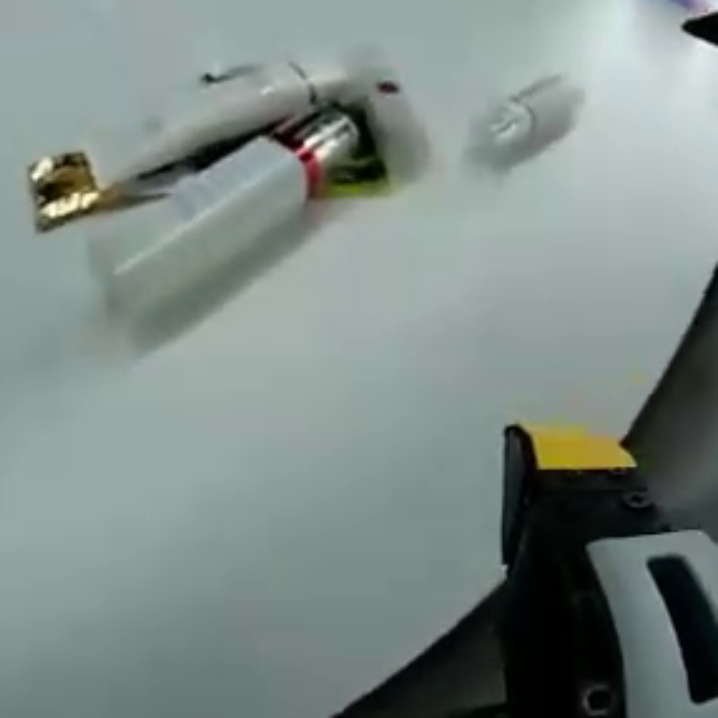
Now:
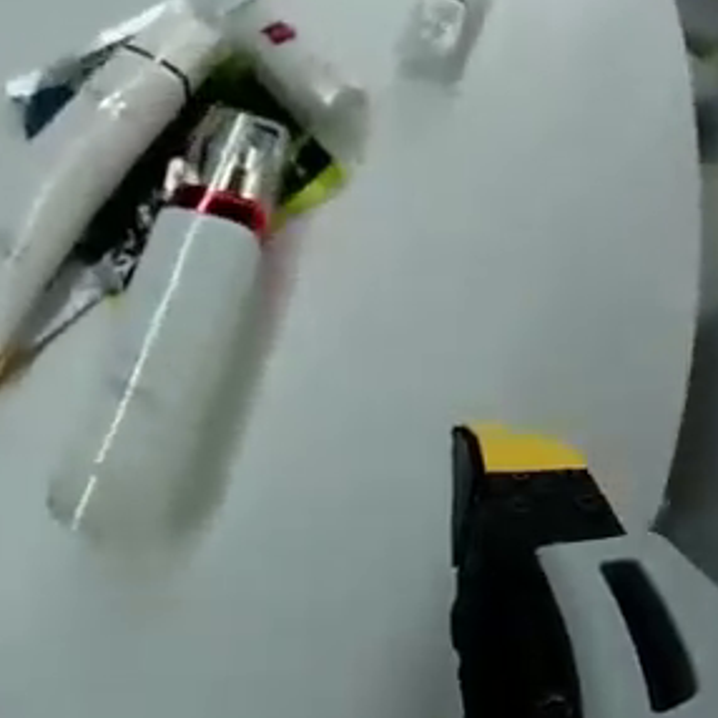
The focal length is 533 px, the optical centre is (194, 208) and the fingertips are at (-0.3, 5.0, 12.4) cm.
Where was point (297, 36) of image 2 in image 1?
[399, 92]
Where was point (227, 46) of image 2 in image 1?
[351, 85]
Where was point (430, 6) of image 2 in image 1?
[510, 111]
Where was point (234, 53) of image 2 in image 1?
[355, 92]
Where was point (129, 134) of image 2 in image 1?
[263, 108]
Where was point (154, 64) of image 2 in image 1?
[300, 77]
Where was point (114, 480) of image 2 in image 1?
[140, 268]
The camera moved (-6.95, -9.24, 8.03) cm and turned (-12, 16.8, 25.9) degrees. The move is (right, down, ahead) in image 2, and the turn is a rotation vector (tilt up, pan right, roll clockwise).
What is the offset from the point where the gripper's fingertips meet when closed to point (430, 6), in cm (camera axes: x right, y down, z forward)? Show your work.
Match in image 1: (510, 111)
Lens distortion: significant, but it mostly cancels in the depth
With the camera's turn undone = (510, 111) rotated by (12, -16.8, -25.9) degrees = (253, -85)
Shift in x = 253 - 430 = -177 px
Pixels from centre = 253 - 194 = 59 px
Depth = (focal length · move right - pixels from centre · move ahead) / shift = (533 · (-6.95) - 59 · 8.03) / (-177) = (-3704.35 - 473.77) / (-177) = -4178.12 / (-177) = 23.6 cm
Right of the camera ≈ 11.9 cm
Down from the camera ≈ -10.2 cm
From the fingertips = (right, down, depth) - fingertips = (11.9, -10.2, 23.6) - (-0.3, 5.0, 12.4) = (12.2, -15.2, 11.2) cm
Between the fingers? no
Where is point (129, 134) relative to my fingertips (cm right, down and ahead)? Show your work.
Match in image 1: (263, 108)
Lens distortion: small
With the camera's turn undone = (263, 108) rotated by (12, -16.8, -25.9) degrees = (28, 0)
Shift in y = 0 - 134 = -134 px
Pixels from centre = 0 - 208 = -208 px
Depth = (focal length · move down - pixels from centre · move ahead) / shift = (533 · (-9.24) - (-208) · 8.03) / (-134) = (-4924.92 - (-1670.24)) / (-134) = -3254.68 / (-134) = 24.3 cm
Right of the camera = (x - centre x) · depth / focal length = (129 - 194) · 24.3 / 533 = -3.0 cm
Down from the camera = (y - centre y) · depth / focal length = (134 - 208) · 24.3 / 533 = -3.4 cm
From the fingertips = (right, down, depth) - fingertips = (-3.0, -3.4, 24.3) - (-0.3, 5.0, 12.4) = (-2.7, -8.4, 11.9) cm
Between the fingers? no
